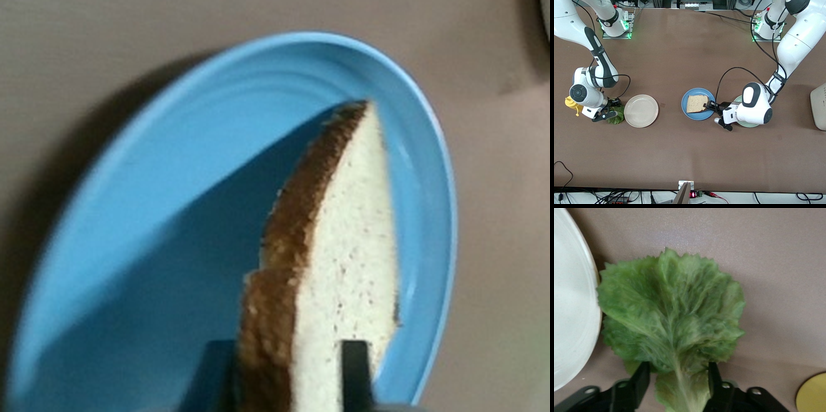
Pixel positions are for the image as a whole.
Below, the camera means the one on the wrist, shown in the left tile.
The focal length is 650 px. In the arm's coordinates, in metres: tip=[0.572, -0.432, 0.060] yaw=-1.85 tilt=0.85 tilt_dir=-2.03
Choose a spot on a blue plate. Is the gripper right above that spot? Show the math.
Blue plate: at (177, 228)
Going straight down, the gripper lands at: (290, 378)
Error right in the picture: about 0.009 m, after correcting for the viewing angle (in raw pixels, the point is left of the landing spot)
Error up in the picture: about 0.024 m
Picture right, in the arm's axes = (cos(yaw), sin(yaw)) = (cos(-1.85), sin(-1.85)) = (-0.276, -0.961)
Picture up, in the arm's axes = (-sin(yaw), cos(yaw)) = (0.961, -0.276)
Move = error right * picture right + error up * picture up = 0.009 * (-0.276, -0.961) + 0.024 * (0.961, -0.276) = (0.021, -0.015) m
New position = tip + move = (0.572, -0.432) + (0.021, -0.015) = (0.593, -0.447) m
Length of the move = sqrt(0.021^2 + (-0.015)^2) = 0.026 m
Lined up (within 0.02 m)? 0.026 >= 0.02, so no
